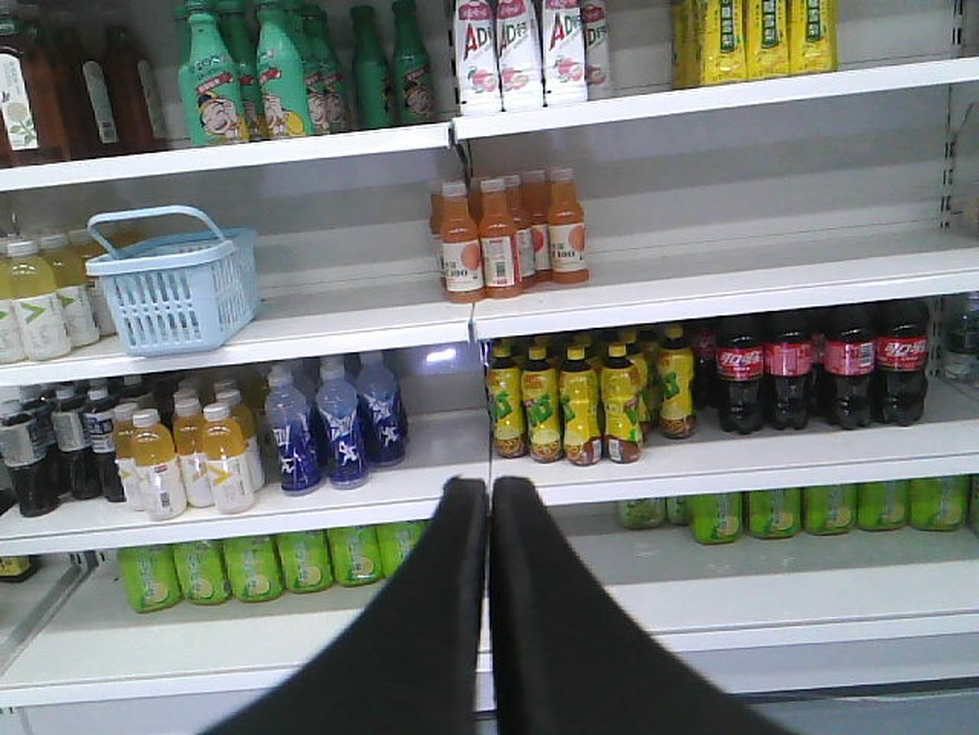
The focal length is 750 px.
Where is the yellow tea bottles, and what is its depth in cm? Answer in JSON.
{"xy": [582, 403], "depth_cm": 125.0}
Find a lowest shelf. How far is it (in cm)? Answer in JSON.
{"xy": [733, 585], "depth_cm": 132.8}
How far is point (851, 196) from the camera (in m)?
1.40
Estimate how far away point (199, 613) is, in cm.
124.2
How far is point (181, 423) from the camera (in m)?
1.09
